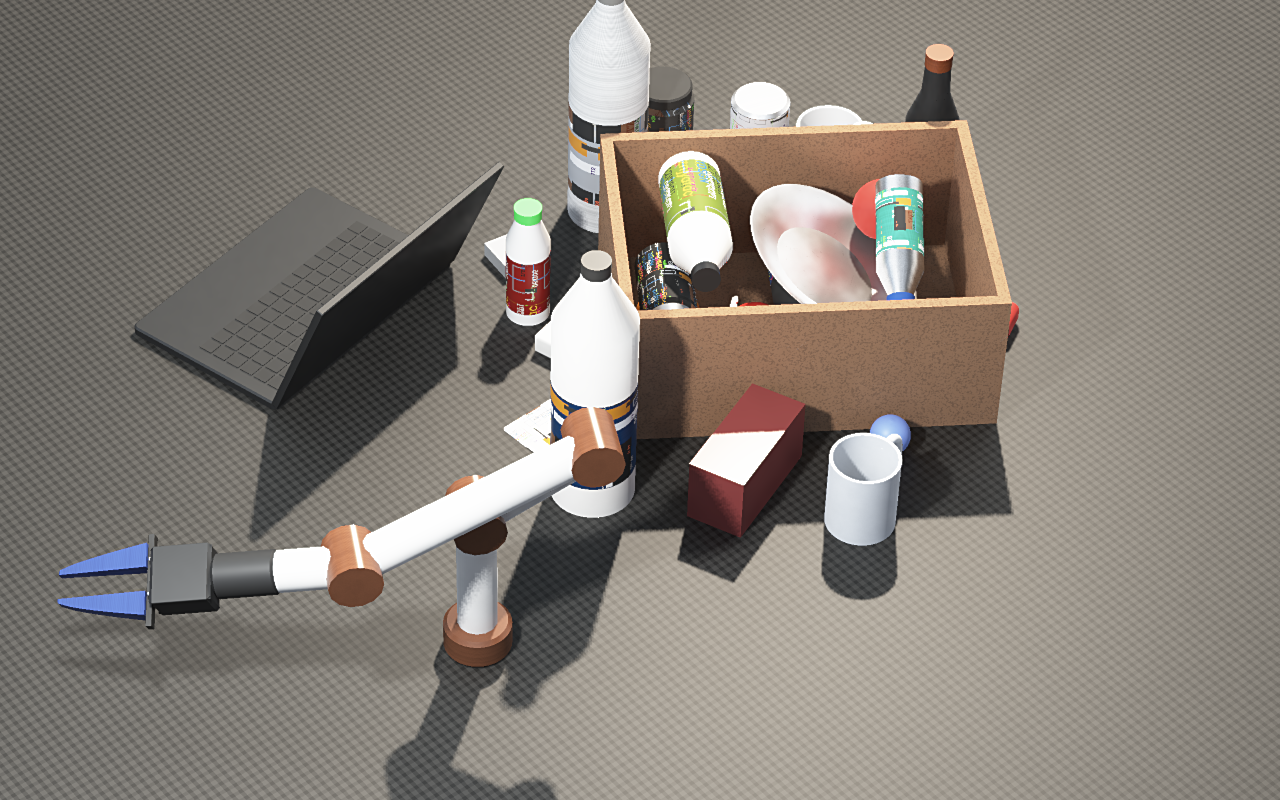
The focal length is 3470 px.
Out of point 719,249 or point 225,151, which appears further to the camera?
point 225,151

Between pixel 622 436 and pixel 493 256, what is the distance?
1.365 ft

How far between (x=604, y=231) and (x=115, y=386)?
548 millimetres

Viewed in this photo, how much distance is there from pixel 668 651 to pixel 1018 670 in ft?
1.13

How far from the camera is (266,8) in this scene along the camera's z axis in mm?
4176

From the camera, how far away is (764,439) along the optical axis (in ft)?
11.62

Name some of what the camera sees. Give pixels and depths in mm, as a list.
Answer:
- bottle (899, 235): 3642 mm
- plate (815, 246): 3724 mm

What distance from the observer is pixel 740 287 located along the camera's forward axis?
150.45 inches

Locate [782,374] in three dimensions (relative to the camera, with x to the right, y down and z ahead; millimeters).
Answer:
(148, -26, 3601)

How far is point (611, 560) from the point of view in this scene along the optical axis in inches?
138.46

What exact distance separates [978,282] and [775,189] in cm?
24.0

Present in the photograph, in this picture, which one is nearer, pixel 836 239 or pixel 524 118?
pixel 836 239

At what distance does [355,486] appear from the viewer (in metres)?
3.59

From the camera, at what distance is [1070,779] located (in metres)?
3.32

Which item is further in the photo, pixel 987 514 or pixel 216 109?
pixel 216 109

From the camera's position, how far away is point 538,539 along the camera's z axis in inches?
139.23

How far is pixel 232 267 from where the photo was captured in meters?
3.81

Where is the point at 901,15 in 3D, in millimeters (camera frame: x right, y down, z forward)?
(316, -464, 4194)
